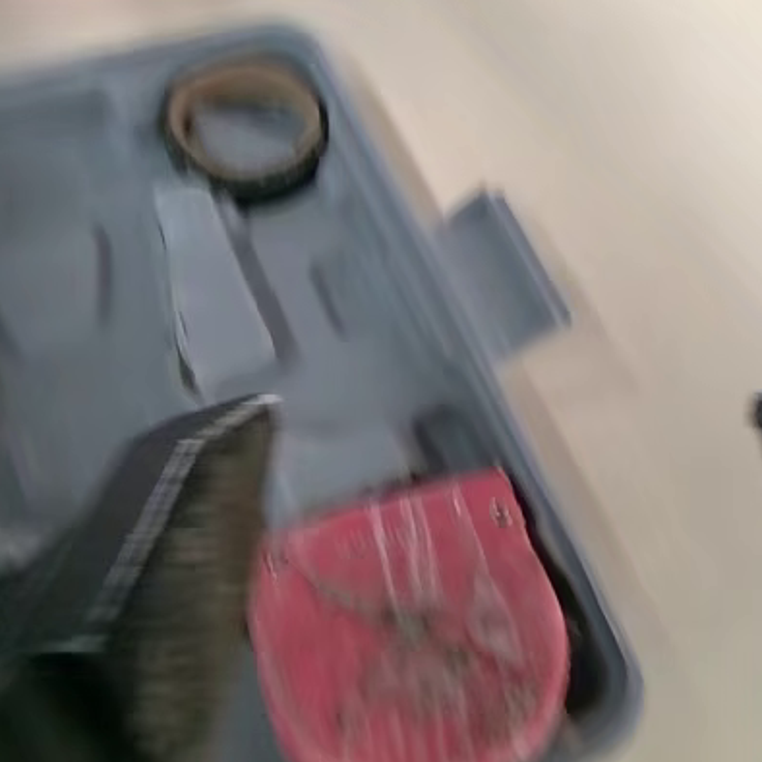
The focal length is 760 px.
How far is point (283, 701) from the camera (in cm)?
13.7
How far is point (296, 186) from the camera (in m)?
0.191
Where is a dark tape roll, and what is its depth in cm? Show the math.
Pixel: (256, 82)
Edge pixels: (172, 154), (321, 104)
Span in pixels = sqrt((321 - 172)^2 + (154 - 104)^2) = 157 px
Real span: about 4.0 cm
Distance from the camera = focal length * real span / span in pixels = 760 * 4.0 / 157 = 19.4 cm
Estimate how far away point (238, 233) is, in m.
0.183
